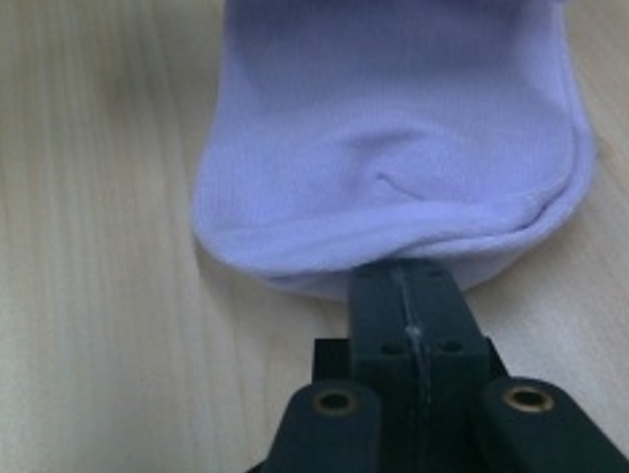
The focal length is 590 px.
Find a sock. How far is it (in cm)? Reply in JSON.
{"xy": [401, 146], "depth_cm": 11.0}
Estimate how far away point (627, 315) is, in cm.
11.1
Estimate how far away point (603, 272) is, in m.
0.116
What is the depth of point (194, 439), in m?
0.110
